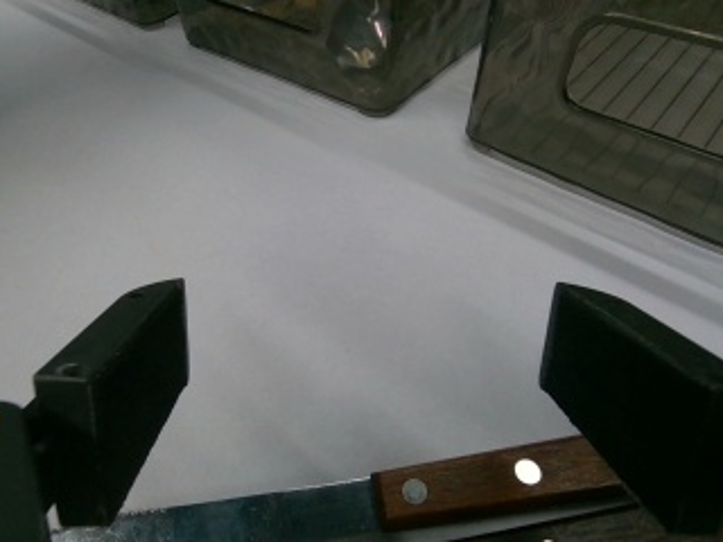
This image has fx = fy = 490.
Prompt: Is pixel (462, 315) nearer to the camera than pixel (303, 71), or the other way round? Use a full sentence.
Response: Of pixel (462, 315) and pixel (303, 71), the one nearer the lens is pixel (462, 315).

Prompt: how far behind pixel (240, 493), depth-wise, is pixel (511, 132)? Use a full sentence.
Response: Along the optical axis, pixel (511, 132) is offset behind pixel (240, 493) by 7.0 cm.

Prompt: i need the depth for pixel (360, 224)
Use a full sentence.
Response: Along the camera's viewing axis, pixel (360, 224) is 18.7 cm out.

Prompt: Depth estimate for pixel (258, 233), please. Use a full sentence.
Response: The camera depth at pixel (258, 233) is 18.5 cm.

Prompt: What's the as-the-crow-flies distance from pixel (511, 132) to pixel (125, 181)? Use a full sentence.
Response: The real-world distance between pixel (511, 132) and pixel (125, 181) is approximately 16.3 cm.

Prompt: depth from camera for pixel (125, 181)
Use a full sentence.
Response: Seen from the camera, pixel (125, 181) lies at a depth of 20.8 cm.

